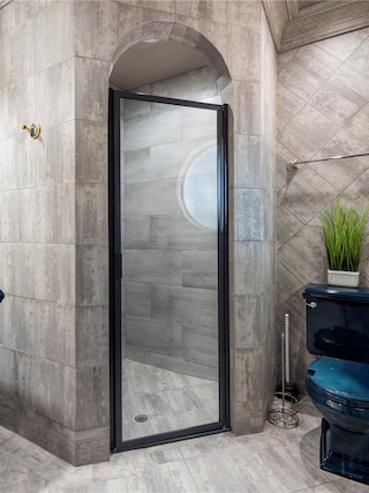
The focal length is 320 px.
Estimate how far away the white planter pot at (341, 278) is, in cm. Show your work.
Edge pixels: (326, 277), (359, 280)
Actual span ≈ 22.3 cm
Span in pixels = √((359 - 326)² + (280 - 277)²) = 33 px
Distance from the camera = focal length · actual span / span in pixels = 320 · 22.3 / 33 = 216.2 cm
